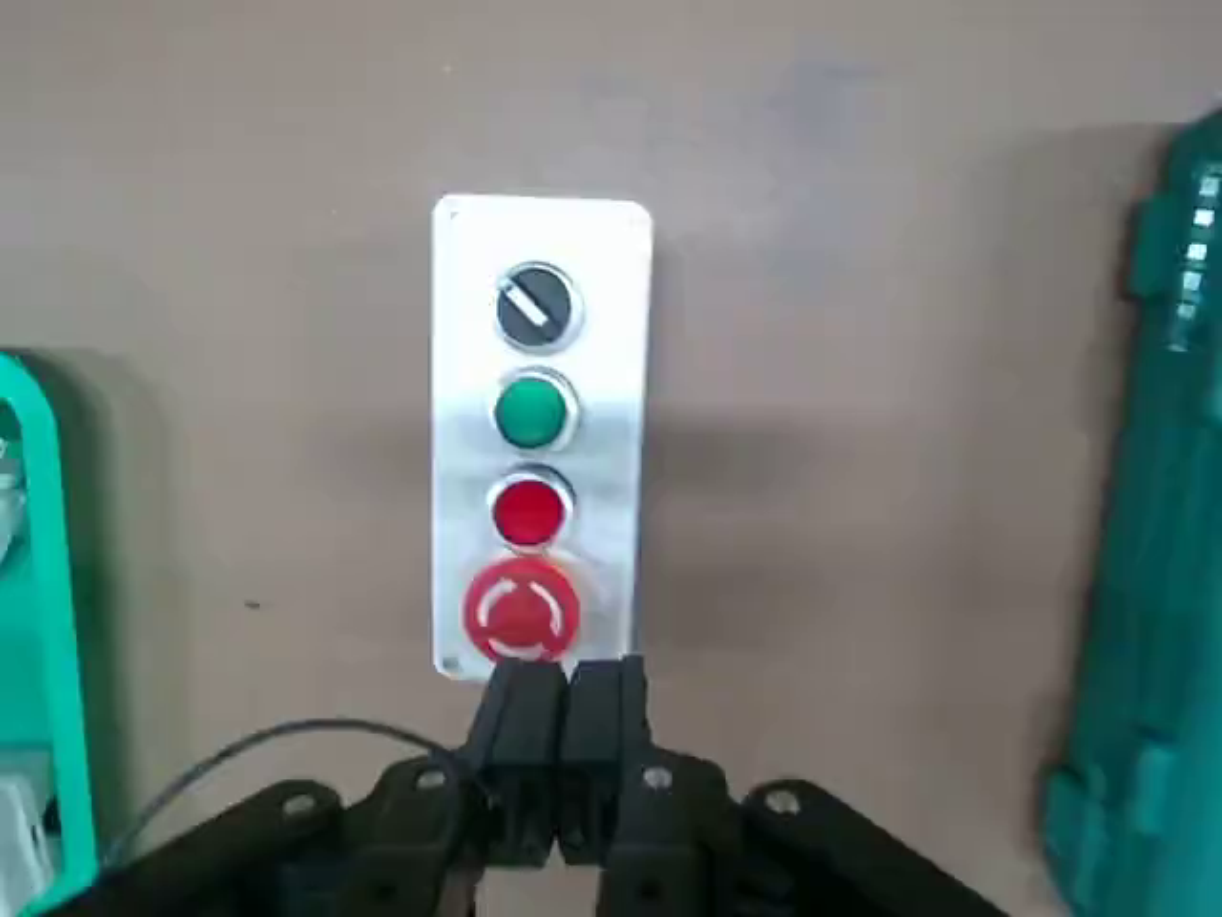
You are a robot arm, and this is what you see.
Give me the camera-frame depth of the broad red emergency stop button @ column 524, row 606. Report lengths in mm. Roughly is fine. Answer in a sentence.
The distance from the camera to the broad red emergency stop button @ column 524, row 606 is 242 mm.

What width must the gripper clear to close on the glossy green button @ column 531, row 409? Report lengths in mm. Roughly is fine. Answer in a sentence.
A gripper closing on the glossy green button @ column 531, row 409 needs an opening of about 23 mm.

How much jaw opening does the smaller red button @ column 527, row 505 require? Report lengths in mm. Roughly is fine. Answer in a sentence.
The width across the smaller red button @ column 527, row 505 works out to 25 mm.

